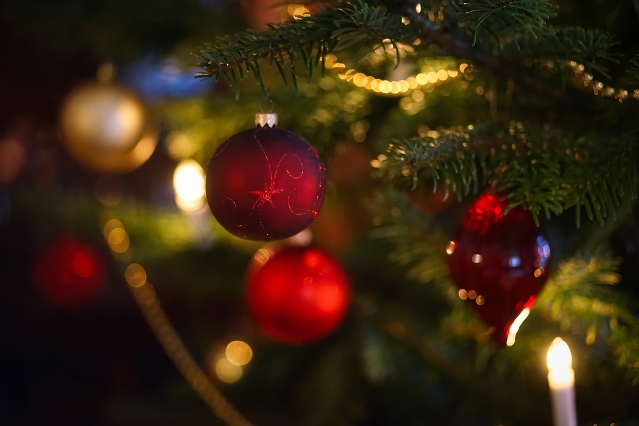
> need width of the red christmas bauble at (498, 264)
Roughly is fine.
5 centimeters
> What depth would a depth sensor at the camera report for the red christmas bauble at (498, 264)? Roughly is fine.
47 centimeters
